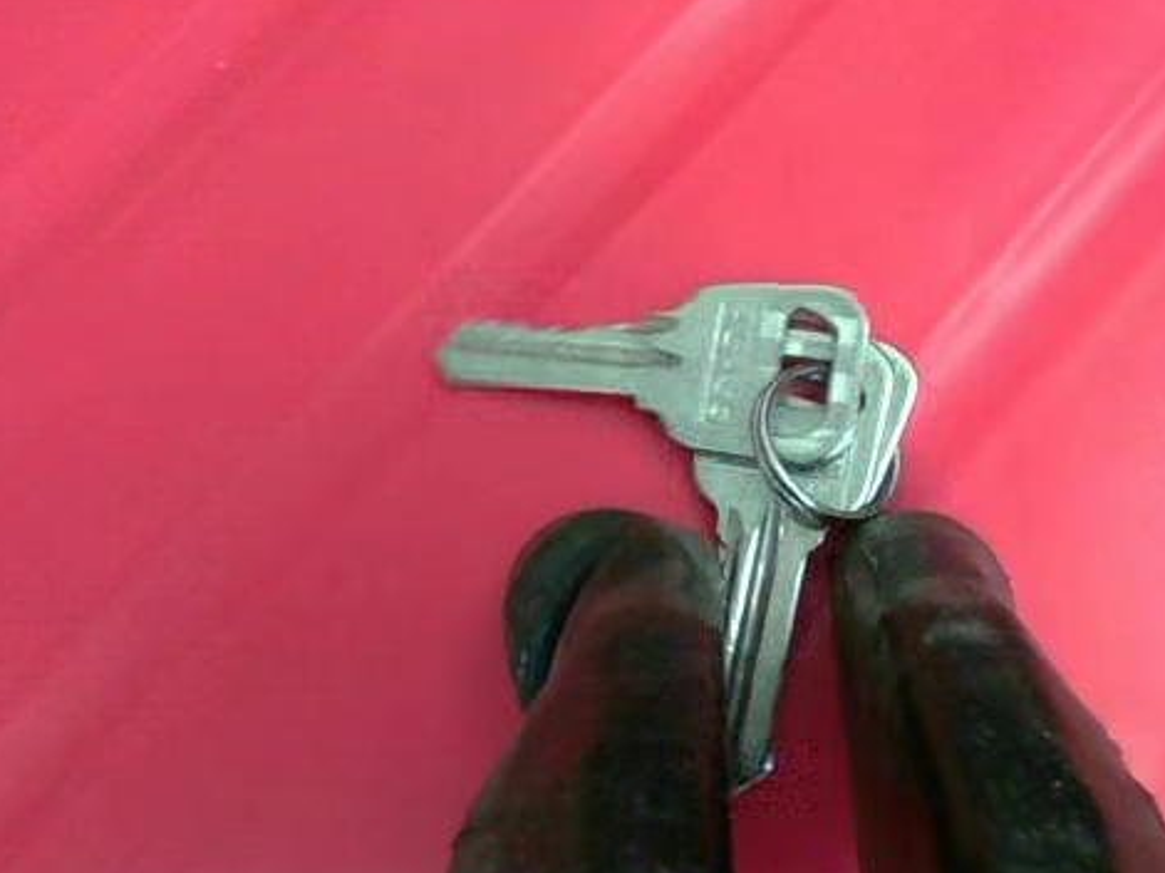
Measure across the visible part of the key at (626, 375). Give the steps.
Actual span ≈ 4.6 cm
Edge pixels: (444, 375), (863, 375)
Span in pixels = 863 − 444 = 419 px
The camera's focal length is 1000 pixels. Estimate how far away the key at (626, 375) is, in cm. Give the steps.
Distance from the camera = focal length × actual span ÷ span in pixels = 1000 × 4.6 ÷ 419 = 11.0 cm
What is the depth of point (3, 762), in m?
0.102
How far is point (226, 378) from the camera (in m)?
0.110
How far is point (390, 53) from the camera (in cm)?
11.6
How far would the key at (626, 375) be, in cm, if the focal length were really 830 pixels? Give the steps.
Distance from the camera = focal length × actual span ÷ span in pixels = 830 × 4.6 ÷ 419 = 9.1 cm
